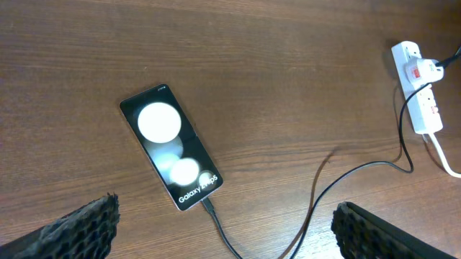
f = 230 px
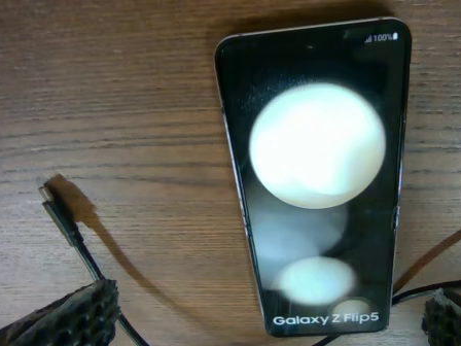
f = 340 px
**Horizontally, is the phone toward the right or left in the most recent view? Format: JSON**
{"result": "right"}

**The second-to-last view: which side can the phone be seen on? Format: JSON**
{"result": "left"}

